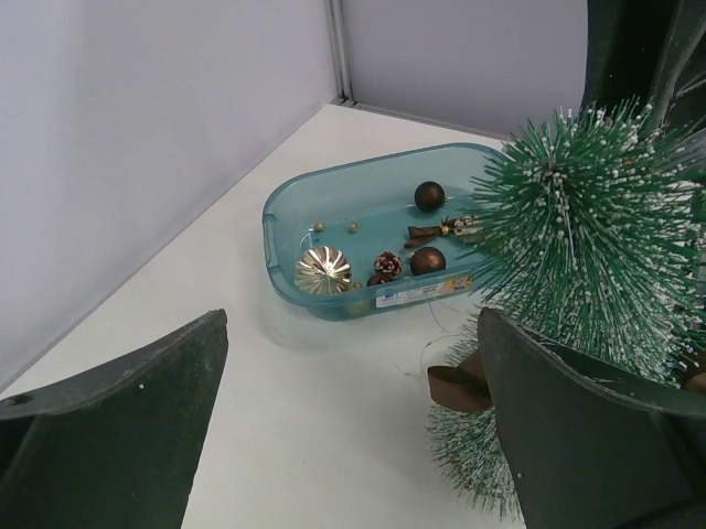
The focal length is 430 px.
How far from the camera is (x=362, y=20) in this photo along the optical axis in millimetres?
871

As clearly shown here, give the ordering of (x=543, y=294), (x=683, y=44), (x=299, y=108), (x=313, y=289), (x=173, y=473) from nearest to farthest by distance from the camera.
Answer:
(x=173, y=473) < (x=543, y=294) < (x=683, y=44) < (x=313, y=289) < (x=299, y=108)

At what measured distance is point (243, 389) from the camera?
0.52 metres

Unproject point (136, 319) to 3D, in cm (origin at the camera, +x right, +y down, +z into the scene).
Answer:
(-31.5, 7.3, 61.2)

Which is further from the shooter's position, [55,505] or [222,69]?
[222,69]

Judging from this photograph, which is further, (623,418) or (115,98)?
(115,98)

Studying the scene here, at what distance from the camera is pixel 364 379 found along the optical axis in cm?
51.5

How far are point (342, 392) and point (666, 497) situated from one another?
46.3 centimetres

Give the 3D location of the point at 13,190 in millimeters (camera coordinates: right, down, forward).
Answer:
(-405, -92, 503)

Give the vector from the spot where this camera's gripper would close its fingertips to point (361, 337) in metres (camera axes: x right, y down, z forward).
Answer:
(0.008, 0.072, 0.405)

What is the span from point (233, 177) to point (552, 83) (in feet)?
1.97

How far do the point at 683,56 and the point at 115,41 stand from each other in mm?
605

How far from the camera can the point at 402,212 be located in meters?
0.70

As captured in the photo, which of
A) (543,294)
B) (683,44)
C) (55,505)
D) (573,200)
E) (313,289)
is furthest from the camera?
(313,289)

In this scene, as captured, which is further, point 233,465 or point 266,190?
point 266,190

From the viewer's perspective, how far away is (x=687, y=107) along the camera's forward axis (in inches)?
8.65

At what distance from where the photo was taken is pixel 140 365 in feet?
0.31

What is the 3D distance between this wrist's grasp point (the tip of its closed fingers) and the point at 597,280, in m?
0.09

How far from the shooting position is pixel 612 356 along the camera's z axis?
0.555ft

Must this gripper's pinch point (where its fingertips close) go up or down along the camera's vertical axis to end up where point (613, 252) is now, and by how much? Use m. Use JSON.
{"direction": "up", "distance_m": 0.023}

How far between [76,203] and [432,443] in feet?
1.78

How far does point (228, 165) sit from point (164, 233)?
0.556ft

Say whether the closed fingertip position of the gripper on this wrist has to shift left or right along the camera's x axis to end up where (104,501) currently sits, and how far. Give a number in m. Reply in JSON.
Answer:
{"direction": "left", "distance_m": 0.044}

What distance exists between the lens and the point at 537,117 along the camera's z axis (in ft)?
2.69

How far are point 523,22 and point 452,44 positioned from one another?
0.13m

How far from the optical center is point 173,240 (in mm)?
714

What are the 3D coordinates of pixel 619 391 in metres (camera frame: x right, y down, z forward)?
(0.048, 0.023, 0.078)
